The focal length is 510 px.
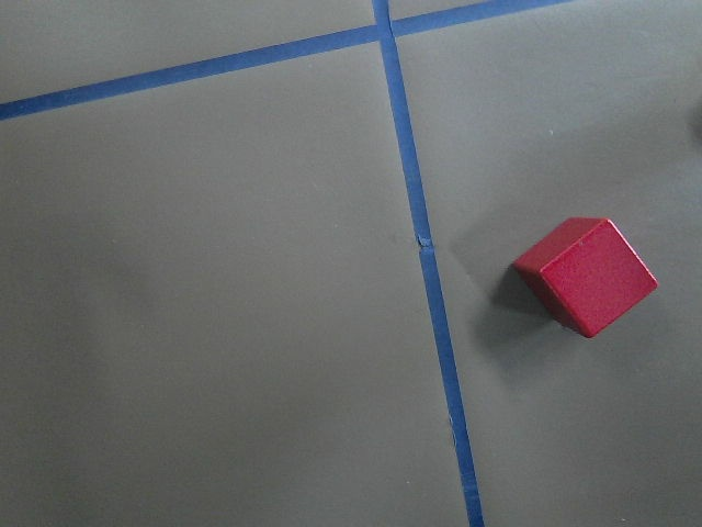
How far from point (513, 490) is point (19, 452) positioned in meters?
0.328

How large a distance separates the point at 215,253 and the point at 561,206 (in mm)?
220

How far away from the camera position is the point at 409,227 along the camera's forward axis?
0.322 metres

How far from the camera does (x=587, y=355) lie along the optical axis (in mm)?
328

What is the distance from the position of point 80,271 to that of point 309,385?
0.537 ft

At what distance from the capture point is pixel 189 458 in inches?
13.21

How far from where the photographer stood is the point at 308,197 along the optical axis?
32.1 centimetres

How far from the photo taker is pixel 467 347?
32.8 cm

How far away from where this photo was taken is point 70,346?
0.329 metres

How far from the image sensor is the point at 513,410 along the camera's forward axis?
13.05 inches

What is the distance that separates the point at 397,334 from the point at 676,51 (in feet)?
0.804

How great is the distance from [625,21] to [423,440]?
29.1cm

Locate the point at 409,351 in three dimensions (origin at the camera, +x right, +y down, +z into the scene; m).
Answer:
(0.037, 0.055, 0.329)

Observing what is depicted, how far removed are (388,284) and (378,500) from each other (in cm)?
14.3

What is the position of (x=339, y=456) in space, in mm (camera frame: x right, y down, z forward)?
(-8, 124, 335)

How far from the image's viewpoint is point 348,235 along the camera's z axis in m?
0.323

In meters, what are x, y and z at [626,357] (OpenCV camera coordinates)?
(0.177, 0.058, 0.328)

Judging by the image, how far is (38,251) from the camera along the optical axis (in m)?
0.324
